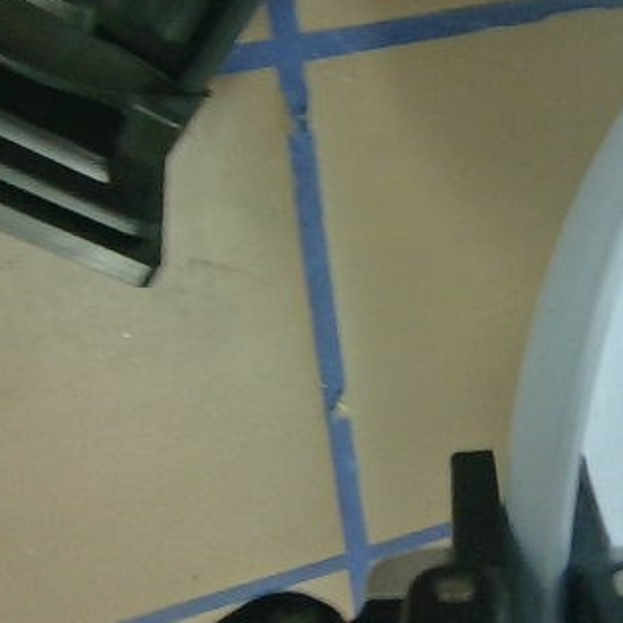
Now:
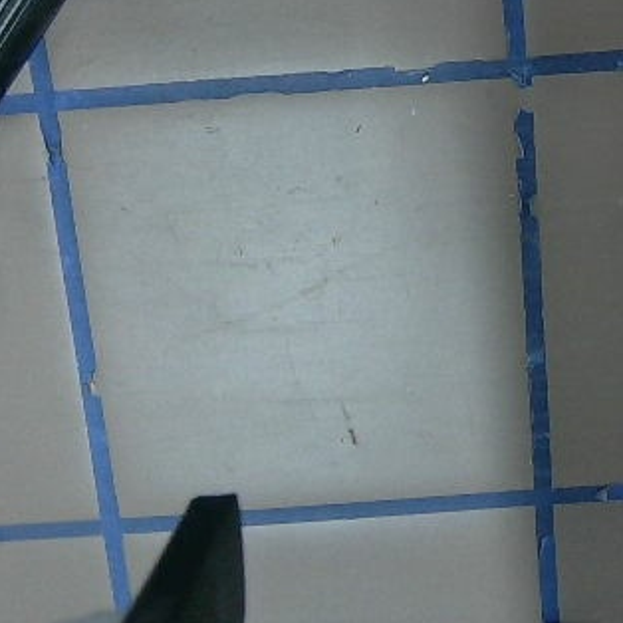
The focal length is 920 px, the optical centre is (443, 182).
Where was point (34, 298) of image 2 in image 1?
[266, 316]
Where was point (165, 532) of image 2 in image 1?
[422, 546]
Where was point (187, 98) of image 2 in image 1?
[483, 27]
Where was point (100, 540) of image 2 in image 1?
[344, 574]
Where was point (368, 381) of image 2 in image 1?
out of view
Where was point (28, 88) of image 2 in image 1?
[265, 33]
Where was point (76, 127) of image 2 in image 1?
[329, 82]
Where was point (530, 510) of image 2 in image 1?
out of view
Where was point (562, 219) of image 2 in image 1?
out of view
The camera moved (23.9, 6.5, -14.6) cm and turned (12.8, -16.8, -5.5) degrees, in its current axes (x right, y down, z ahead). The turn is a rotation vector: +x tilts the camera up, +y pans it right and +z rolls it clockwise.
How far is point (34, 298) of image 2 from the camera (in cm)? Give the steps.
Same point in image 1: (266, 316)
Lens distortion: small
With the camera's turn undone = (266, 316) rotated by (-12.8, 16.8, 5.5) degrees = (514, 528)
Disparity in x = 514 - 34 = 480 px
Pixels from centre = 514 - 443 = 71 px
Depth = (focal length · move right - pixels from centre · move ahead) / disparity = (920 · 23.9 - 71 · (-14.6)) / 480 = (21988 - (-1036.6)) / 480 = 23024.6 / 480 = 48.0 cm
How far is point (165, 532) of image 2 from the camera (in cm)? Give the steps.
Same point in image 1: (422, 546)
Lens distortion: small
With the camera's turn undone = (422, 546) rotated by (-12.8, 16.8, 5.5) degrees = (661, 840)
Disparity in x = 661 - 165 = 496 px
Pixels from centre = 661 - 443 = 218 px
Depth = (focal length · move right - pixels from centre · move ahead) / disparity = (920 · 23.9 - 218 · (-14.6)) / 496 = (21988 - (-3182.8)) / 496 = 25170.8 / 496 = 50.7 cm
